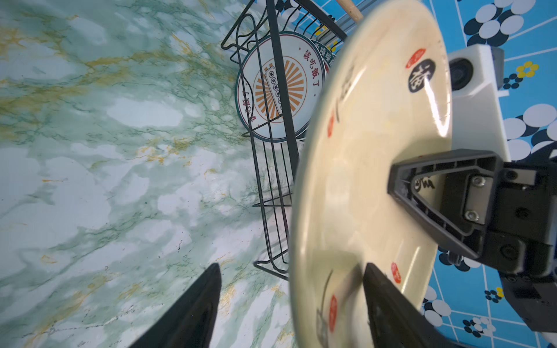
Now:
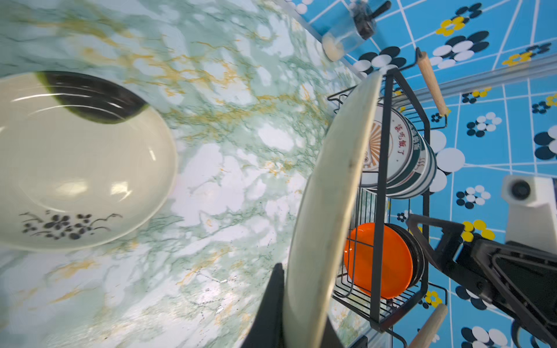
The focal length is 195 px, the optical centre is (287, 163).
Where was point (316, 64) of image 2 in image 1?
[190, 5]
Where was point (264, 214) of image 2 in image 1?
[158, 215]
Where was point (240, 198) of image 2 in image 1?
[103, 208]
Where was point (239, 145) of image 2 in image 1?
[72, 137]
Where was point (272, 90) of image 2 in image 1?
[115, 48]
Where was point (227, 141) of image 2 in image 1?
[42, 137]
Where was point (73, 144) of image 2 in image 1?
out of view
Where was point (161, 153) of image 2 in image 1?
out of view
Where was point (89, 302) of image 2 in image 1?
out of view
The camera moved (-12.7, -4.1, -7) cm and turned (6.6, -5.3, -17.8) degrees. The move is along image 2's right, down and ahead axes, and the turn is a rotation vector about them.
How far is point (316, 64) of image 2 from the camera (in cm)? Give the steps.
Same point in image 1: (190, 5)
Lens distortion: small, but non-square pixels can throw off triangulation
Depth by eye ≈ 46.1 cm
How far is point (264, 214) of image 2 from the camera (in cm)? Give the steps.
Same point in image 1: (158, 215)
Lens distortion: small
With the camera's turn undone = (158, 215) rotated by (-6.6, 5.3, 17.8) degrees = (167, 197)
Shift in x = 167 - 264 = -97 px
Pixels from centre = 167 - 287 = -120 px
Depth = (focal length · move right - pixels from centre · move ahead) / shift = (195 · (-12.7) - (-120) · (-7)) / (-97) = (-2476.5 - 840) / (-97) = -3316.5 / (-97) = 34.2 cm
